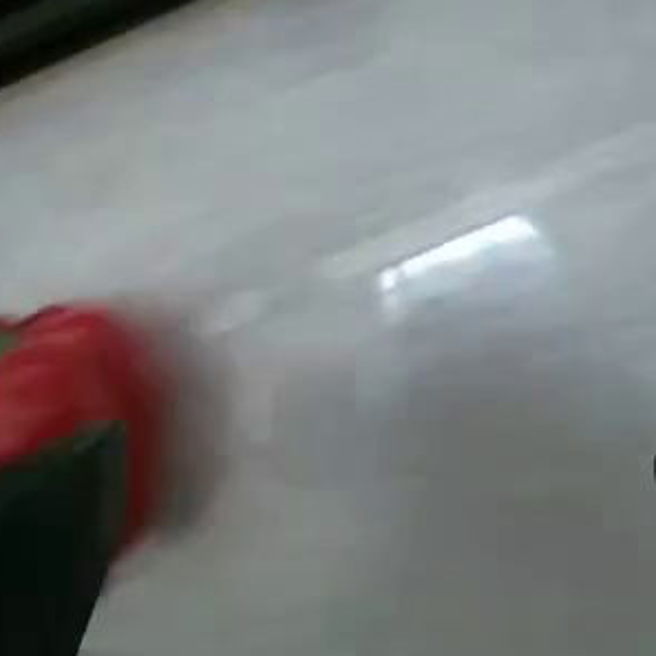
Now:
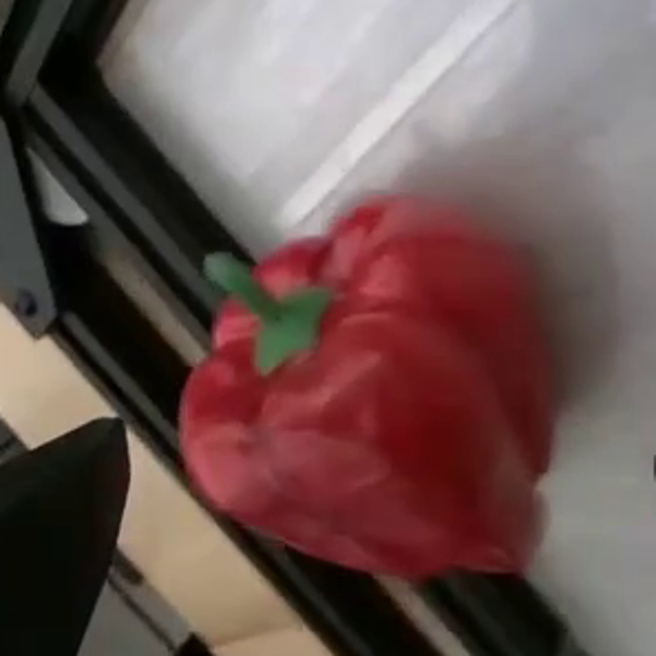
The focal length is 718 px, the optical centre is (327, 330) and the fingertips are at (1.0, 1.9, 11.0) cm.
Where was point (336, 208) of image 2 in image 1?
[46, 307]
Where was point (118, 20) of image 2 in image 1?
out of view
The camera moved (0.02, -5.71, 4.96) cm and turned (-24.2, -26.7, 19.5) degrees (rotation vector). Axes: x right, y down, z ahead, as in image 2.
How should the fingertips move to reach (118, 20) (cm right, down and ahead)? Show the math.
Match in image 1: out of view, so can't triangulate
Estimated depth ≈ 18.5 cm
Right of the camera = (x − centre x) × depth / focal length = (118 − 327) × 18.5 / 718 = -5.4 cm
Down from the camera = (y − centre y) × depth / focal length = (20 − 330) × 18.5 / 718 = -8.0 cm
From the fingertips = (right, down, depth) − fingertips = (-5.4, -8.0, 18.5) − (1.0, 1.9, 11.0) = (-6.4, -9.9, 7.5) cm
Is that point where the fingertips would close? no
